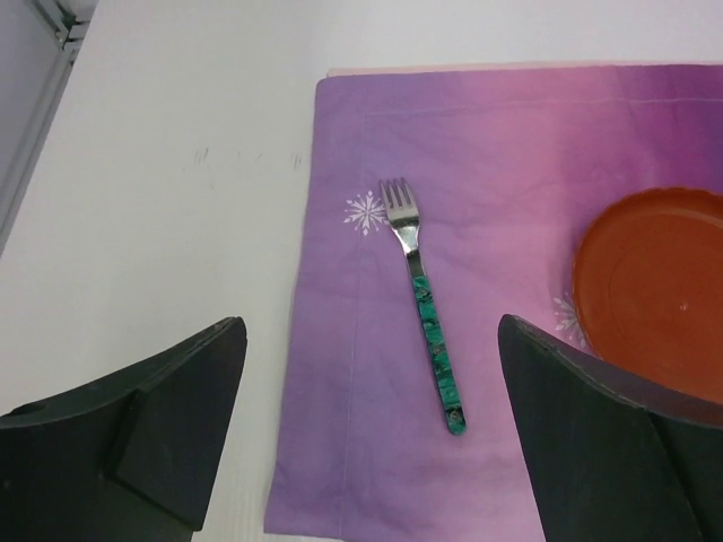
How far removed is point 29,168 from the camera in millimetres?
423

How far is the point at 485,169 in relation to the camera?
1.246ft

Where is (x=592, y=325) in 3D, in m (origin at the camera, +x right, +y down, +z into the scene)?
(0.161, 0.038, 0.313)

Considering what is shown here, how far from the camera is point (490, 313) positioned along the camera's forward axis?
1.065 feet

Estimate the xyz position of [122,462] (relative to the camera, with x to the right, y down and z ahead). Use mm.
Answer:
(-44, 34, 78)

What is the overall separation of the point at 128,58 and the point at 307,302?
36.4 cm

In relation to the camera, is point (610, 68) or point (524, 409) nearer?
point (524, 409)

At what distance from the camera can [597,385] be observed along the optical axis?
0.09 metres

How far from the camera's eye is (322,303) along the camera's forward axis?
33.7 centimetres

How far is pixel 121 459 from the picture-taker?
0.255 feet

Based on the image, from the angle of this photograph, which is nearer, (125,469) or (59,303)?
(125,469)

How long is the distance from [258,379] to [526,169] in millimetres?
278

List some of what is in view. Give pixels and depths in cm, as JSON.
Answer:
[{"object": "green-handled fork", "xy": [427, 316], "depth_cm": 32.4}]

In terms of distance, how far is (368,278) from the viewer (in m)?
0.34

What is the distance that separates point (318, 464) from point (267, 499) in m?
0.04

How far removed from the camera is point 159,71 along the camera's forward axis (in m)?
0.46

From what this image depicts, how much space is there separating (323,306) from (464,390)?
0.12 meters

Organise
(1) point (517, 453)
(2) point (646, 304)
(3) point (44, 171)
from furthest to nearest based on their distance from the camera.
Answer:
(3) point (44, 171), (2) point (646, 304), (1) point (517, 453)
